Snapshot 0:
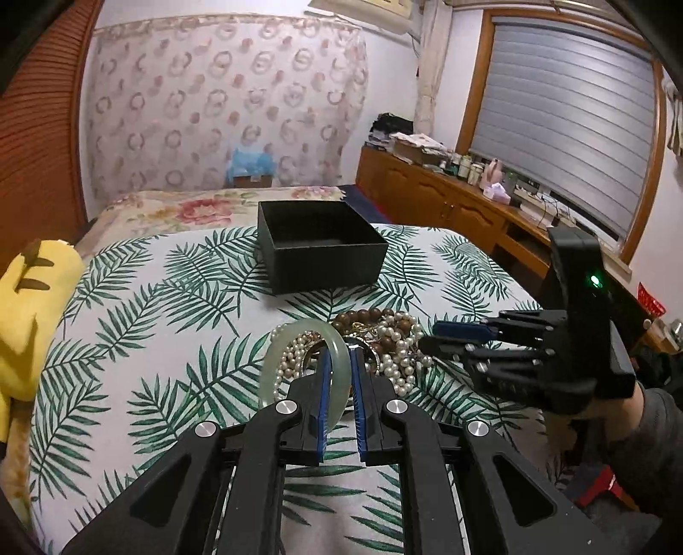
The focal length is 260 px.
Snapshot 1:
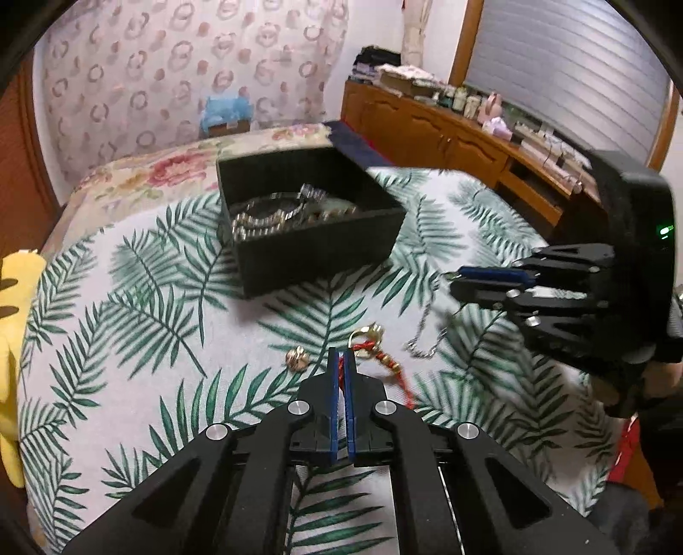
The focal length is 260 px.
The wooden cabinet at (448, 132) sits 1.18 m from the camera.
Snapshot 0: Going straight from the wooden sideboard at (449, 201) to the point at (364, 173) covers 1.01 m.
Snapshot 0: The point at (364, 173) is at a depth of 2.20 m.
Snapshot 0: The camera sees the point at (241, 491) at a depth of 0.04 m.
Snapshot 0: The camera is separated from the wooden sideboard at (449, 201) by 1.45 m.
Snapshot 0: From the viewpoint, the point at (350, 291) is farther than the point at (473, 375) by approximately 0.15 m.
